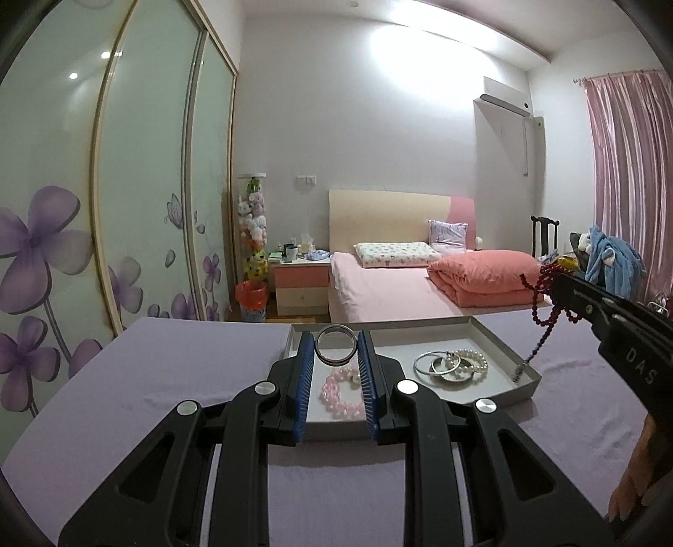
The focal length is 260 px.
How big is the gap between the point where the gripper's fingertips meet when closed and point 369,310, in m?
1.115

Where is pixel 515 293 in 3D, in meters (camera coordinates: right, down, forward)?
(1.006, 0.115, 1.199)

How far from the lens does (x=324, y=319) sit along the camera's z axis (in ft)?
6.656

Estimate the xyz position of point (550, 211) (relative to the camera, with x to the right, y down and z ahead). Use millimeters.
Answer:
(2528, -725, 2222)

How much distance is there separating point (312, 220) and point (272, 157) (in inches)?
26.53

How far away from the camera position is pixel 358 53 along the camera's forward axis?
6.070ft

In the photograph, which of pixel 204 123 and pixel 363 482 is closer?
pixel 363 482

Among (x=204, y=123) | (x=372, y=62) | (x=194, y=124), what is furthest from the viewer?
(x=372, y=62)

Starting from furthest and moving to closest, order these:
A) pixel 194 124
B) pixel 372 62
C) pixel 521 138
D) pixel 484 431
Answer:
pixel 521 138, pixel 372 62, pixel 194 124, pixel 484 431

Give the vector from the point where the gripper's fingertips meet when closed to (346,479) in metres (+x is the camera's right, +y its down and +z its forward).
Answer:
(0.009, 0.148, 0.046)

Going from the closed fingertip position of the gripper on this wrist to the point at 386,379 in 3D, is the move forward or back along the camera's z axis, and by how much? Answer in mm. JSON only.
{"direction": "back", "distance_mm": 49}

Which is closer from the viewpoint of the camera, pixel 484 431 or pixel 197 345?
pixel 484 431

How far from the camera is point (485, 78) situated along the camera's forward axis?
1.828 meters

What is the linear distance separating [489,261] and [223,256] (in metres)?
1.905

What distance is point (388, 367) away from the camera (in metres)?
0.089

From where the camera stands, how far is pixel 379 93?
1993mm

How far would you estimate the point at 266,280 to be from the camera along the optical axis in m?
2.130

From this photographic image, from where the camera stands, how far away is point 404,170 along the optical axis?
2211mm

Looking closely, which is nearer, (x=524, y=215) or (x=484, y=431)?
(x=484, y=431)

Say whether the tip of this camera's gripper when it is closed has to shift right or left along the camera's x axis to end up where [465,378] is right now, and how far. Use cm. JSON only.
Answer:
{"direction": "right", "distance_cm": 17.4}

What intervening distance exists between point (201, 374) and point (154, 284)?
96.6 cm

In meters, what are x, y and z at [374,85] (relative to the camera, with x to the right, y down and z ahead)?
(0.367, -1.774, 1.964)

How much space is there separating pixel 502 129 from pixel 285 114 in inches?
92.47

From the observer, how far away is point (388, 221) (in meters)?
2.246

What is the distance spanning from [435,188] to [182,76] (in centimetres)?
227.0

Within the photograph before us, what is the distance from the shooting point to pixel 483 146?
2.197 metres

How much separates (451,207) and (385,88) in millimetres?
1322
